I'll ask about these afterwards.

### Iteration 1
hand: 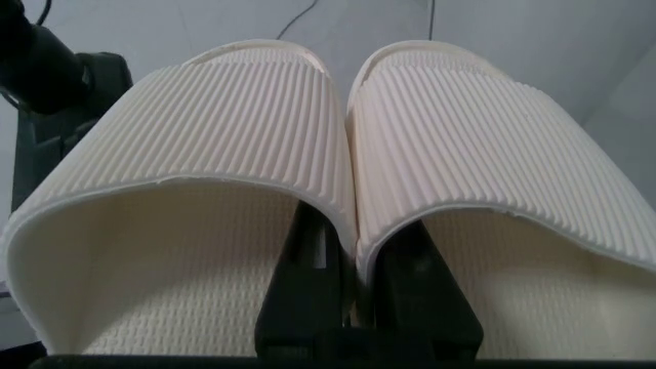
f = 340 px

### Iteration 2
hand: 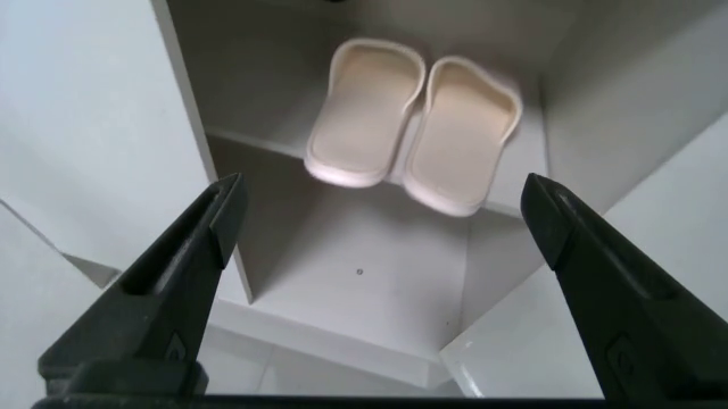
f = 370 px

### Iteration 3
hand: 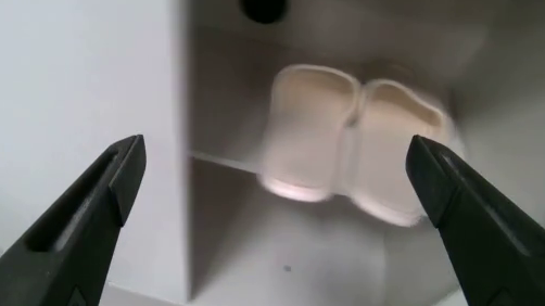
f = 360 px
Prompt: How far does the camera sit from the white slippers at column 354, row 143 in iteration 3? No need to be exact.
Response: 351 millimeters

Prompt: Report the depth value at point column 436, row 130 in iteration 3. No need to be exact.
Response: 361 millimeters

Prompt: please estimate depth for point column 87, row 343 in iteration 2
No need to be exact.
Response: 65 millimeters

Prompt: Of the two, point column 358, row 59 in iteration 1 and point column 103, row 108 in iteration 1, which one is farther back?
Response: point column 358, row 59 in iteration 1

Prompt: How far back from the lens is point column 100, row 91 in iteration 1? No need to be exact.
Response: 385 millimeters

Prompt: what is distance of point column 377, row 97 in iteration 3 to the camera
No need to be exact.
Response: 372 millimeters

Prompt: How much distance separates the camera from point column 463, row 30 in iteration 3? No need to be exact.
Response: 412 millimeters

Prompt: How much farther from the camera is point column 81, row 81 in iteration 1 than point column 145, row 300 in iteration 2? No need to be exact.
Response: 300 millimeters

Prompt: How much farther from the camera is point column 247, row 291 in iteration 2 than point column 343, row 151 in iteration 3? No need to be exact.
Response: 75 millimeters

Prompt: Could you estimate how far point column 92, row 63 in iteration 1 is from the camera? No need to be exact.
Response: 392 millimeters

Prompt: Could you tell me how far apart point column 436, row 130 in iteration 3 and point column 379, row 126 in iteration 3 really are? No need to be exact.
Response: 58 millimeters

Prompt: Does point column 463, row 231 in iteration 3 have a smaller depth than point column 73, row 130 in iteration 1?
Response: yes

